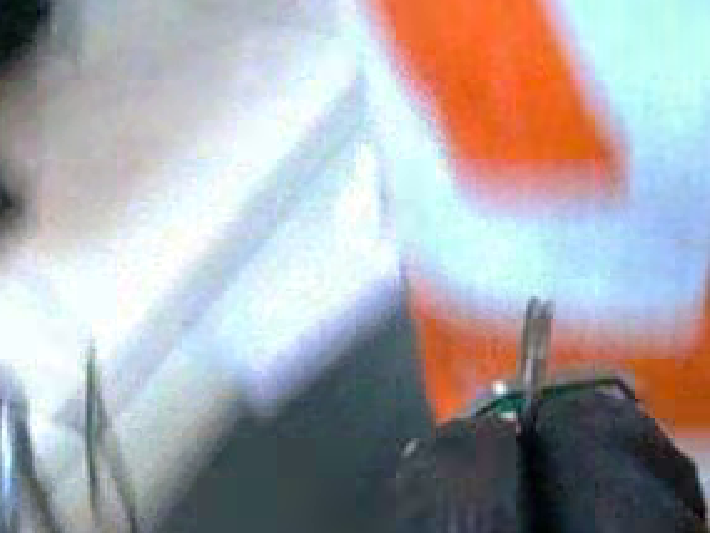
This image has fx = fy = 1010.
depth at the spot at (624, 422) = 0.085 m
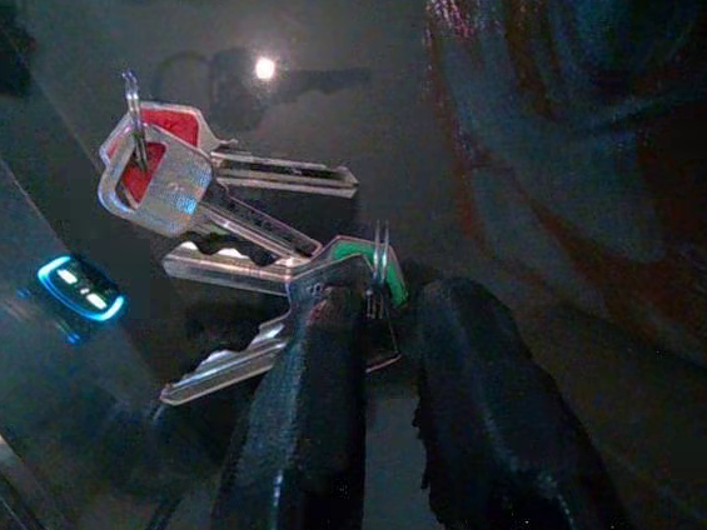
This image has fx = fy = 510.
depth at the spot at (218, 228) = 0.134 m
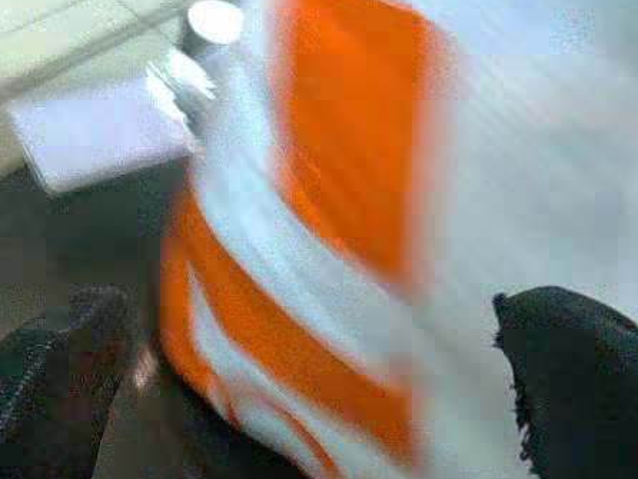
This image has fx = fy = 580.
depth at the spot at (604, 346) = 0.079 m
